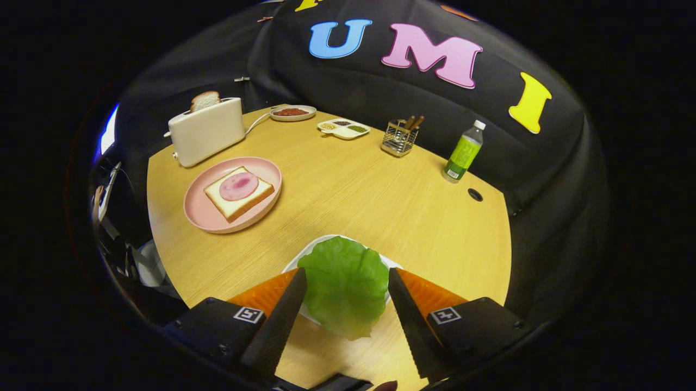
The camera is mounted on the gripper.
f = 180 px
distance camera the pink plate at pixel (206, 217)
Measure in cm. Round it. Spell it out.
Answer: Twenty-three centimetres.
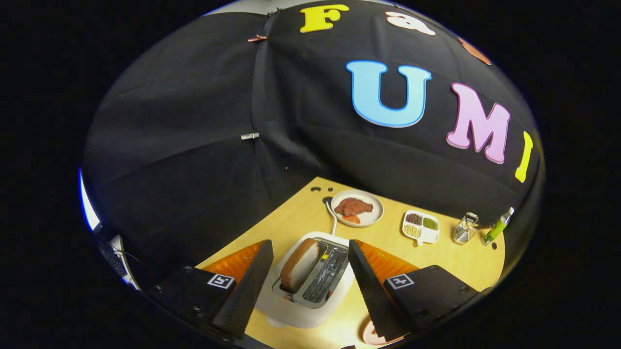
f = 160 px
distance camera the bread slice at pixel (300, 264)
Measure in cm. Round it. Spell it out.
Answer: Eighteen centimetres.
